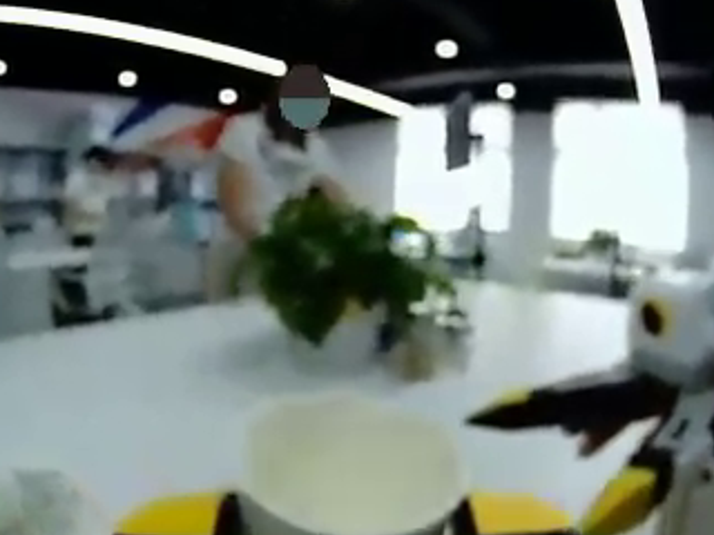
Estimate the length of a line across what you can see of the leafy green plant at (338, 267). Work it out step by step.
Physical span ≈ 27.8 cm
Edge pixels: (277, 311), (406, 219)
Span in pixels = √((406 − 277)² + (311 − 219)²) = 158 px
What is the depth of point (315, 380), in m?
0.787
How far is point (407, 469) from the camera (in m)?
0.104
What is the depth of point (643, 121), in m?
4.167
